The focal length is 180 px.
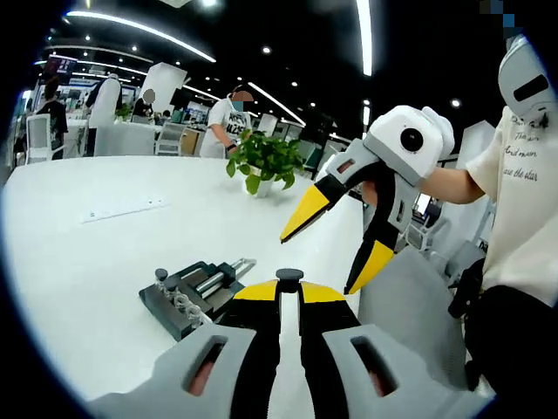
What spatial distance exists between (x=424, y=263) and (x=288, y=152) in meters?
0.639

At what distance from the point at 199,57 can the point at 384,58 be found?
442.5 cm

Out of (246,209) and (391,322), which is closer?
(391,322)

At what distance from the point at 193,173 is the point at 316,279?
762 mm

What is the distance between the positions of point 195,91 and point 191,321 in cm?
664.7

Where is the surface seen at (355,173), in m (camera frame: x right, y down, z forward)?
(0.062, -0.026, 0.157)

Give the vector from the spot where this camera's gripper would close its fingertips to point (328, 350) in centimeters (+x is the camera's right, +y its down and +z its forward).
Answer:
(1.1, -0.8, -6.9)

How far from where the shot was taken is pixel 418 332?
0.172 m

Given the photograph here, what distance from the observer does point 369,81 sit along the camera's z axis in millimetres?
2893

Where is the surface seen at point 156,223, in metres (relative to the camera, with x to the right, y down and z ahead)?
(-0.314, 0.052, 0.365)

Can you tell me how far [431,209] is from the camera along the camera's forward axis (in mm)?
1962

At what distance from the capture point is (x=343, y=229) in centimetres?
78.8

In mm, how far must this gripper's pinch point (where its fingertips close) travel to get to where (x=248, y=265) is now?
273

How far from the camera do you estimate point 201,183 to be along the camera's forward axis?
730 mm

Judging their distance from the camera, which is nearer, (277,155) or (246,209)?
(246,209)

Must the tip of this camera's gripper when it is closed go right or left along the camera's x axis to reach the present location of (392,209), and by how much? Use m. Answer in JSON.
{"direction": "right", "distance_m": 0.090}

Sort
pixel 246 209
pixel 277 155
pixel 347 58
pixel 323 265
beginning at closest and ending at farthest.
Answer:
pixel 323 265
pixel 246 209
pixel 277 155
pixel 347 58

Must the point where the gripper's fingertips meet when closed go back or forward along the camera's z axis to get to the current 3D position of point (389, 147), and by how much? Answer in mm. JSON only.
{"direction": "forward", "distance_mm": 33}

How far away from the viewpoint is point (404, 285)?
0.947 ft

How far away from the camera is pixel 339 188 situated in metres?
0.148

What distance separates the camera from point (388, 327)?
22.9 cm

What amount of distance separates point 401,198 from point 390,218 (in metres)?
0.029

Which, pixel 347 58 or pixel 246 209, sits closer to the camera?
pixel 246 209

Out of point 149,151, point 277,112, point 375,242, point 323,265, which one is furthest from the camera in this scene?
point 277,112

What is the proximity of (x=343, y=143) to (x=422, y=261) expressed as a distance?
6196mm

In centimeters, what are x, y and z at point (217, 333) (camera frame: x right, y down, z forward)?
(-2.5, 4.9, 5.2)

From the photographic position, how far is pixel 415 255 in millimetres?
325
